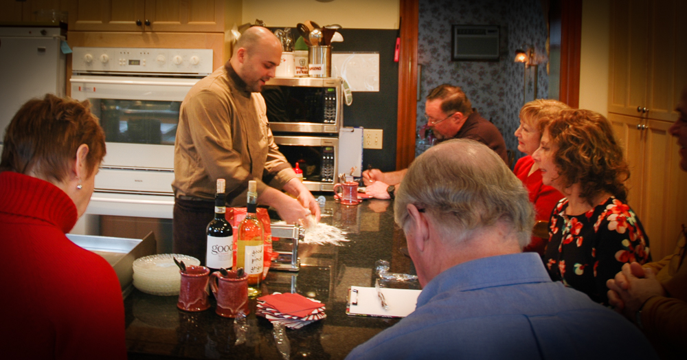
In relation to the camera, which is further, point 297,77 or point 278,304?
point 297,77

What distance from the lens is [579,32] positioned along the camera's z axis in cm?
298

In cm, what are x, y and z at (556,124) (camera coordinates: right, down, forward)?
(75, -20, 174)

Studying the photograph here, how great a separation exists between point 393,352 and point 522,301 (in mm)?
225

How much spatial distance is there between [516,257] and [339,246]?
1286 mm

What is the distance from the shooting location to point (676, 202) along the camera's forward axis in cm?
219

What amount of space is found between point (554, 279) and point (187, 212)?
1622 mm

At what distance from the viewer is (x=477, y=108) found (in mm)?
4344

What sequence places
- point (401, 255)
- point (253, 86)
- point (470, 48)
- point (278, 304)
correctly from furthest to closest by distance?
point (470, 48) > point (253, 86) > point (401, 255) > point (278, 304)

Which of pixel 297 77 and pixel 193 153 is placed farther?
pixel 297 77

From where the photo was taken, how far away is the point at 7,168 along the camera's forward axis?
1.06 metres

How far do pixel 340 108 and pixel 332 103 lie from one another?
0.22 feet

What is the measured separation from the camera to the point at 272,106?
348 cm

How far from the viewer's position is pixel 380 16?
398 cm

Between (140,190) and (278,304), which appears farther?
(140,190)

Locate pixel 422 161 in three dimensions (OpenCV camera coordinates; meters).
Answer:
(0.15, -0.04, 0.96)

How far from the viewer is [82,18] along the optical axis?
3488 millimetres

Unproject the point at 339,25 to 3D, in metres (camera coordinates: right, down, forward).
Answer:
(-0.04, -1.24, 3.95)

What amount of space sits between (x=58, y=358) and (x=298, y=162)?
2714 mm

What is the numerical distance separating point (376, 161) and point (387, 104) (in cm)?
48

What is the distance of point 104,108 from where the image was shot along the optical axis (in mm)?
3480

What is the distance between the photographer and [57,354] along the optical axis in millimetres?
922

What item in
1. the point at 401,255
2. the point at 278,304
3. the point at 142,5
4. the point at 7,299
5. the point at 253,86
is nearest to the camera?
the point at 7,299
